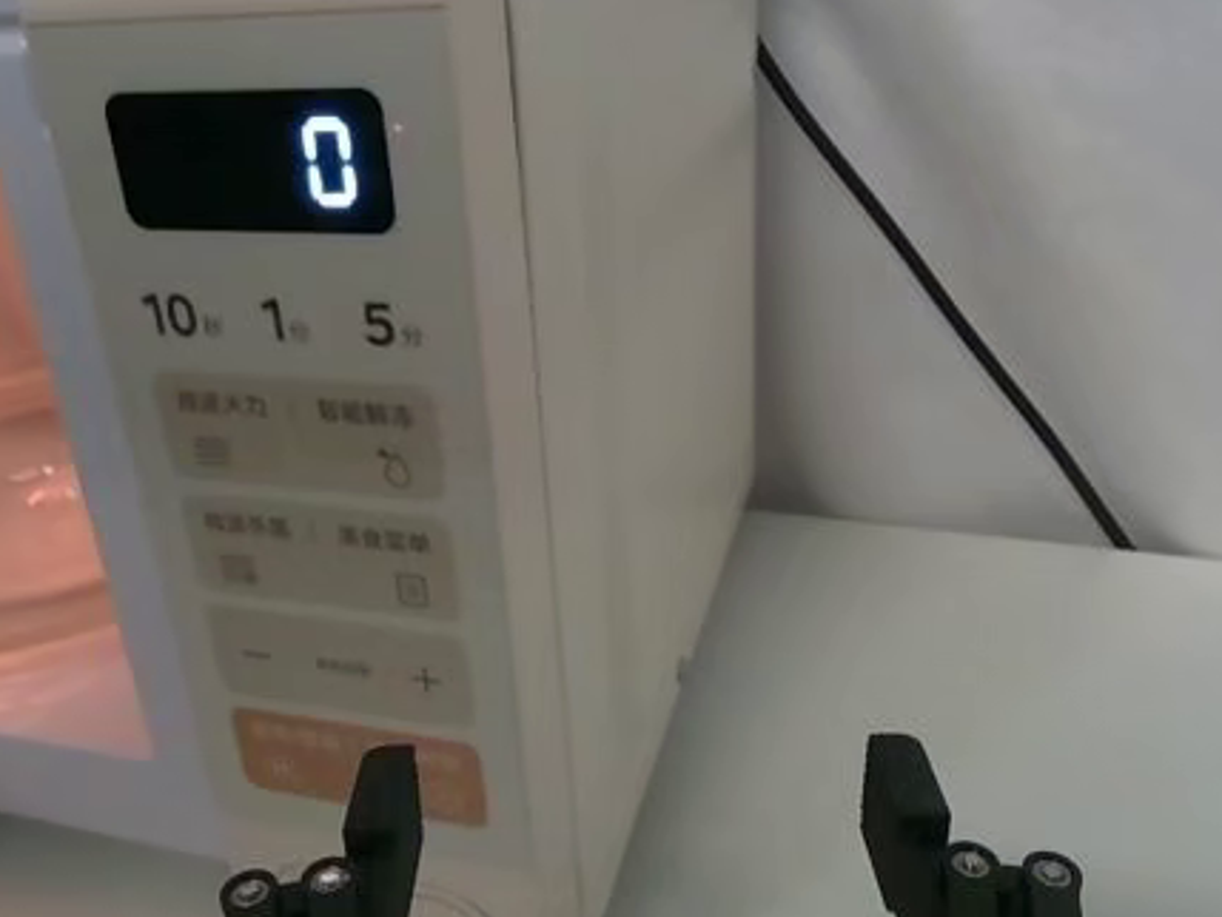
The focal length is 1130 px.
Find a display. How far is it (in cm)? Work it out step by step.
Pixel: (206, 160)
Edge pixels: (250, 92), (250, 229)
Apparent span = 229 - 92 = 137 px
True span ≈ 2.3 cm
Distance from the camera = focal length · true span / apparent span = 1130 · 2.3 / 137 = 19.0 cm
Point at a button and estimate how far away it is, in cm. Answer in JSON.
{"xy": [326, 664], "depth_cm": 23.2}
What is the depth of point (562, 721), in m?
0.24
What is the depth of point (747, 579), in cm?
47.0
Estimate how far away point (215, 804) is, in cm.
26.2
